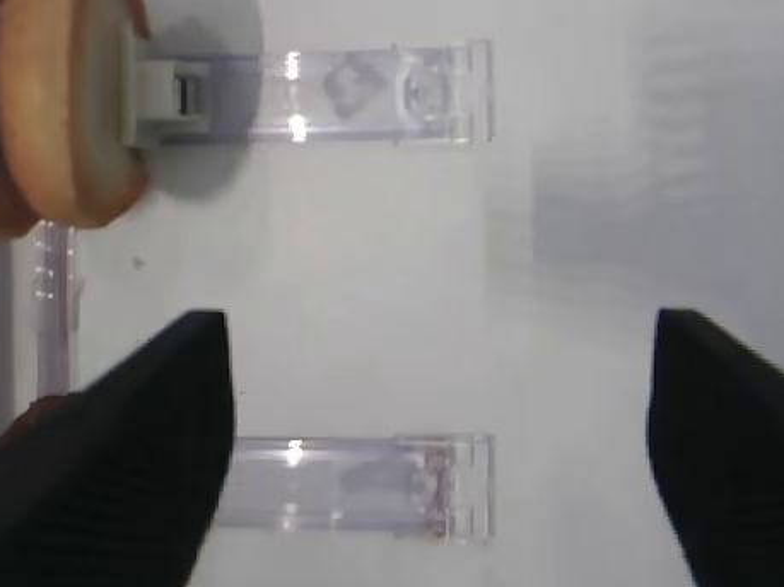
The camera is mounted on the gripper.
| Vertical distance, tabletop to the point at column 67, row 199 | 79 millimetres |
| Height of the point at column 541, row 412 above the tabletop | 0 millimetres |
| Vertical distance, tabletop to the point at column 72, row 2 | 88 millimetres |
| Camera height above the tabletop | 313 millimetres |
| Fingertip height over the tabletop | 193 millimetres |
